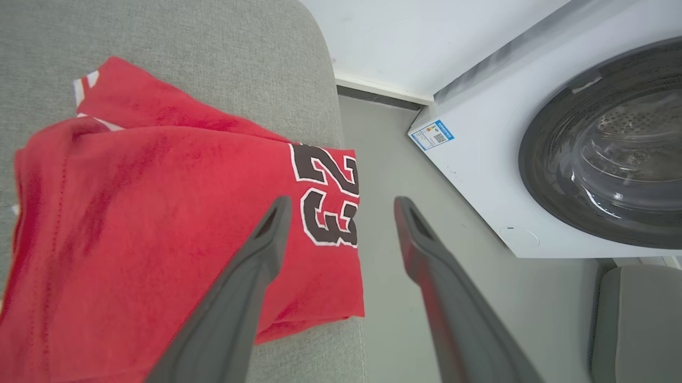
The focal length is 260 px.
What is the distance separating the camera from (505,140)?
64.5 centimetres

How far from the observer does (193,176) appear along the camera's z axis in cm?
16.3

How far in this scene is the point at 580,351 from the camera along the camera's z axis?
0.860 meters

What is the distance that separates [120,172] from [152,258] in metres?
0.052

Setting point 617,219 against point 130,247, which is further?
point 617,219

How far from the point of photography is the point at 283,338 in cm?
18.7

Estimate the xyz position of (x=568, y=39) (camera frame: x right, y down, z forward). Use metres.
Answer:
(0.408, -0.263, 0.441)

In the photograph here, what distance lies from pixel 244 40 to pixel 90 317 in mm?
232

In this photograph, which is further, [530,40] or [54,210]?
[530,40]

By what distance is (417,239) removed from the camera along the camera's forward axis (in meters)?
0.082

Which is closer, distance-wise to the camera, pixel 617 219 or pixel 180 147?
pixel 180 147

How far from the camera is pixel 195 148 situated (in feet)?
0.540

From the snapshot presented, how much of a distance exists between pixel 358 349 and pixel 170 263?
0.507 ft

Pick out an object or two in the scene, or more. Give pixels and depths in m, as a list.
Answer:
- washing machine [479, 160]: 0.731 m
- folded red jersey [160, 202]: 0.151 m

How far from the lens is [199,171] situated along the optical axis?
0.542 feet

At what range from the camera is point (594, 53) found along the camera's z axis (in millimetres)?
433

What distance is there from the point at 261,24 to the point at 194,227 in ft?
0.681

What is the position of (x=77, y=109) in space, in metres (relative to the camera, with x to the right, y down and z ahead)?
(-0.159, -0.047, 0.152)
